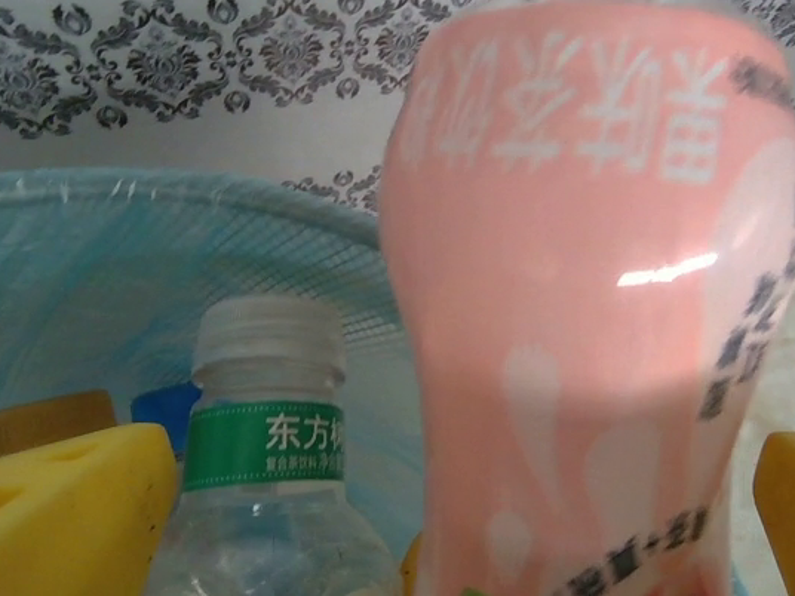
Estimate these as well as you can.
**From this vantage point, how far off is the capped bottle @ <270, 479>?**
~13.5 cm

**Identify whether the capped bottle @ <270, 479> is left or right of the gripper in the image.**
Left

